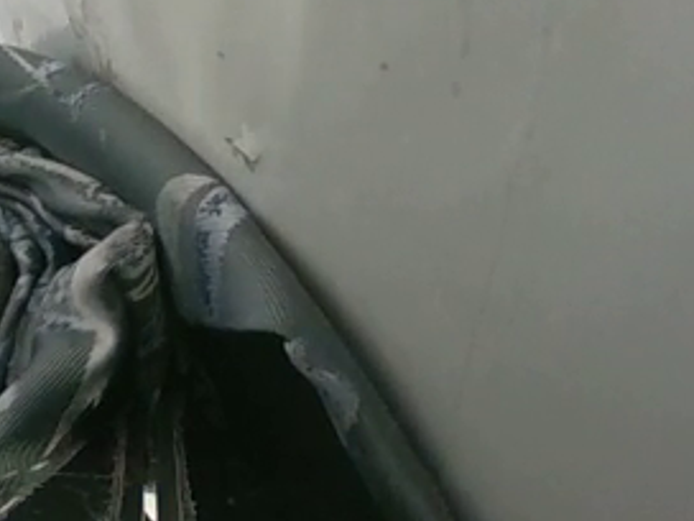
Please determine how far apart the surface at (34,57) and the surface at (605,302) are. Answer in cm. around 7.9 cm
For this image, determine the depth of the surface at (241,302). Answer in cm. around 9.3 cm
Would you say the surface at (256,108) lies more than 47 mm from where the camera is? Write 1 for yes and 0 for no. 1
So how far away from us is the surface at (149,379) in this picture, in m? around 0.111 m
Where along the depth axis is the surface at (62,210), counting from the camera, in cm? around 11.3 cm
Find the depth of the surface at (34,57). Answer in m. around 0.114 m
